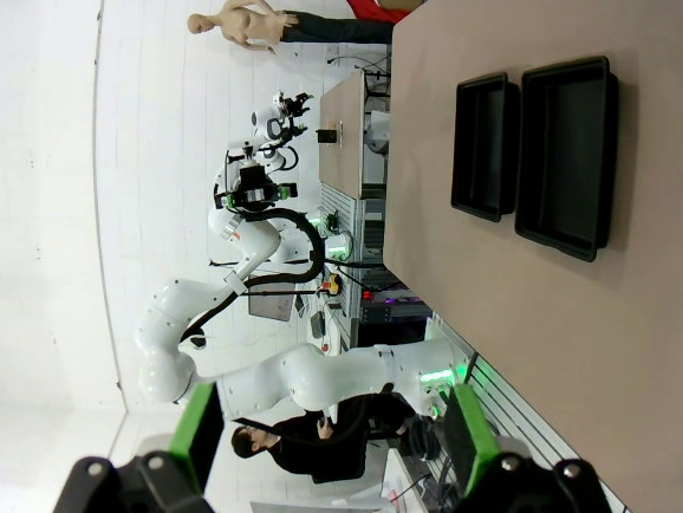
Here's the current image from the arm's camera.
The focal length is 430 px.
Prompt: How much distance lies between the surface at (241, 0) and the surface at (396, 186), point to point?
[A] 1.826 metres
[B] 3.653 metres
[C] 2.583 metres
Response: C

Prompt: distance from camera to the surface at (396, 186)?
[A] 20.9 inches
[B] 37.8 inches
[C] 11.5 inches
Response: B

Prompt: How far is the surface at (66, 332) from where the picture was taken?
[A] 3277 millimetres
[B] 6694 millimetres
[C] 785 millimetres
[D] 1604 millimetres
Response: A

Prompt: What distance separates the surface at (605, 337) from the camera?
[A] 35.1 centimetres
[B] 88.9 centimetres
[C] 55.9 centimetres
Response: A

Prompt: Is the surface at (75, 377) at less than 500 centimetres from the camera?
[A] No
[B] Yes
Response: B

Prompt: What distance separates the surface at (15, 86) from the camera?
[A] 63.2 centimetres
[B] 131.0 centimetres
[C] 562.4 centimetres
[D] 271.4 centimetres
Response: D

